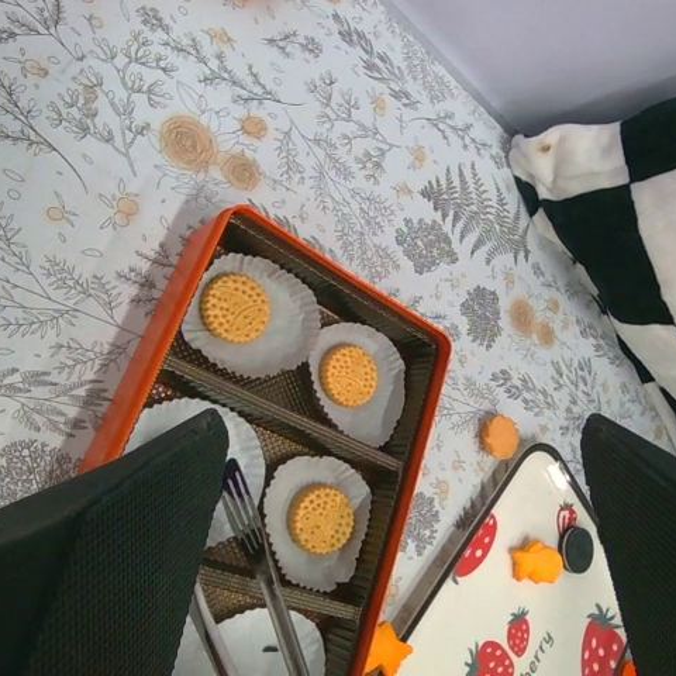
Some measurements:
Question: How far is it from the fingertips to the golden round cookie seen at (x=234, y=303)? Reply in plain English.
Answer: Around 286 mm to the golden round cookie seen at (x=234, y=303).

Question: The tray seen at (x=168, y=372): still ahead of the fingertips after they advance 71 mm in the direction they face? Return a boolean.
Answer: True

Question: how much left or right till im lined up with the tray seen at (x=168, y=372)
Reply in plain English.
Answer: That's 141 mm left.

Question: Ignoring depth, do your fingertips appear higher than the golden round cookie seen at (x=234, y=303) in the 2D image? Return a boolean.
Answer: False.

